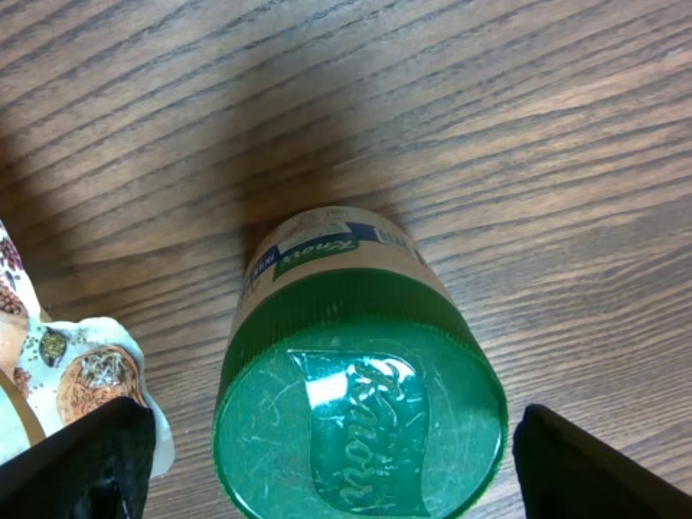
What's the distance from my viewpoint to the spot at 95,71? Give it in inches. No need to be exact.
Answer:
Looks like 6 in.
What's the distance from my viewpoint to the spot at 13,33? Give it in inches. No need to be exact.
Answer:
Looks like 5 in.
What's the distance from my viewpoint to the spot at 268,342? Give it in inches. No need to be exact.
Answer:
Looks like 4 in.
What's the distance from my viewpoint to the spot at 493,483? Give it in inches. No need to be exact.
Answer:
Looks like 9 in.
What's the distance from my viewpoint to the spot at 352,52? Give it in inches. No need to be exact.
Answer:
Looks like 6 in.
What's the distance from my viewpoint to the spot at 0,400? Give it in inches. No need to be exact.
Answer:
Looks like 5 in.
